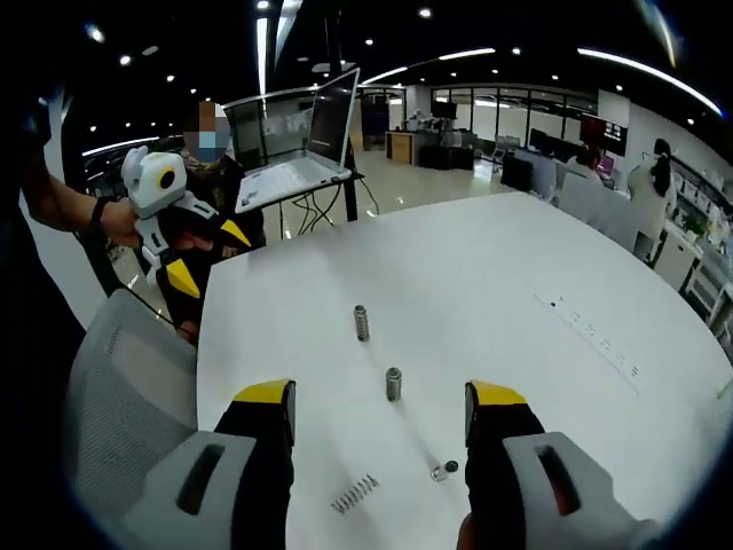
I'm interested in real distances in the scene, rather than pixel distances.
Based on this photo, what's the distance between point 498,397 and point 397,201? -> 302.0 cm.
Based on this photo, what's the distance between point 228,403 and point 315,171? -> 52.9 cm.
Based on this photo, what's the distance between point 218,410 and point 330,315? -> 22.3 cm.
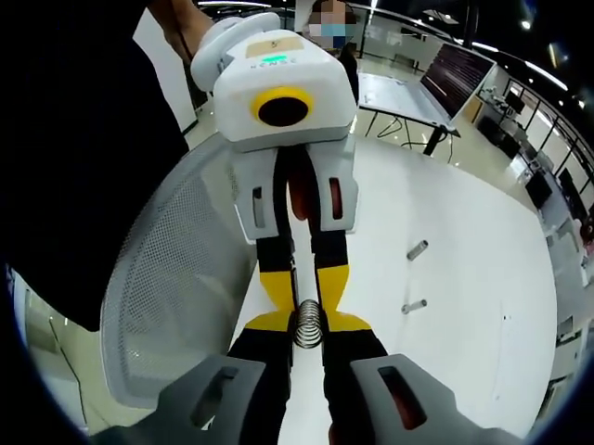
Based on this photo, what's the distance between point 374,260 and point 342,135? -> 26.0 cm.
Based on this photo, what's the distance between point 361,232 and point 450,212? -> 26.5 cm.
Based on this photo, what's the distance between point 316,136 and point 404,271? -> 29.7 cm.
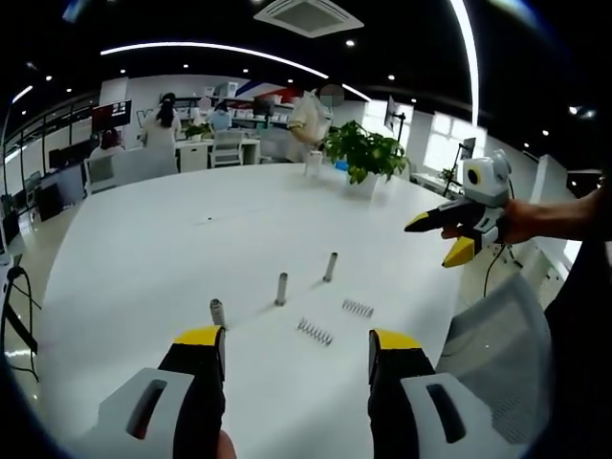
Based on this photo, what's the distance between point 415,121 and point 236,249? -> 614.6 cm.
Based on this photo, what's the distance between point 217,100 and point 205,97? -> 38.4 cm.
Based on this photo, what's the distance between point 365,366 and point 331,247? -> 29.1 cm.
